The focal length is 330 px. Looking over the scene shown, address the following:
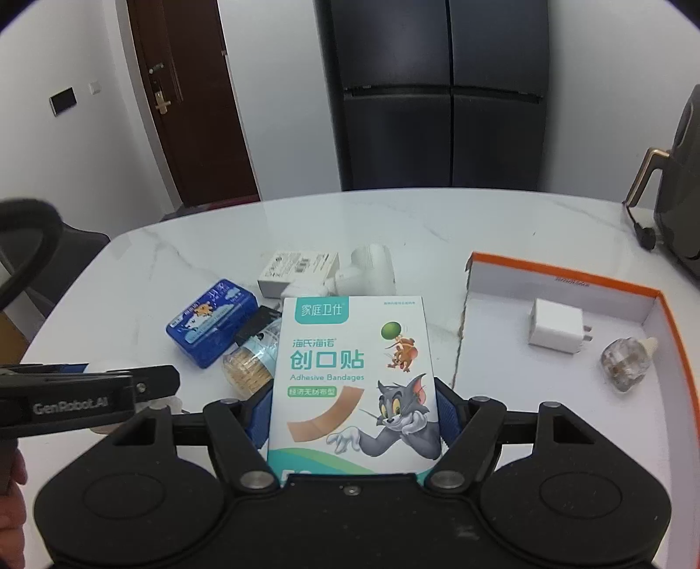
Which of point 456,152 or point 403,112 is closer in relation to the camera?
point 403,112

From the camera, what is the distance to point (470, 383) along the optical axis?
0.807 ft

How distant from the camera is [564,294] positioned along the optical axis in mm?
276

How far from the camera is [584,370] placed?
9.15 inches

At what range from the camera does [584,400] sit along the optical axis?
0.21m

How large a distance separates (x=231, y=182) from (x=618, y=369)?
93.11 inches

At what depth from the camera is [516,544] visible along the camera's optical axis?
36 millimetres

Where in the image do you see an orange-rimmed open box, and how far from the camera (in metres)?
(568, 280), 0.265 metres

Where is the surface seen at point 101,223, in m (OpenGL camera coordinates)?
(-1.479, 0.499, -1.469)

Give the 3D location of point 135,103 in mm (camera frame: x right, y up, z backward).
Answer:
(-1437, 1353, -1504)

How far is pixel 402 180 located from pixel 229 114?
134.0 cm

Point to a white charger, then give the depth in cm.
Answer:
(555, 326), 24.1 cm

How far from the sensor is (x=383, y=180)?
4.002 ft

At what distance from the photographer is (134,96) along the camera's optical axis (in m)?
1.47

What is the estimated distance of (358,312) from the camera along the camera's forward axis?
136 millimetres

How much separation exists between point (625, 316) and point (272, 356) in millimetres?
351

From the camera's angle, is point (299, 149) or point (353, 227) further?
point (299, 149)

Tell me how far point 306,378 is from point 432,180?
1.25 meters

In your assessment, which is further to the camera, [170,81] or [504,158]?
[170,81]
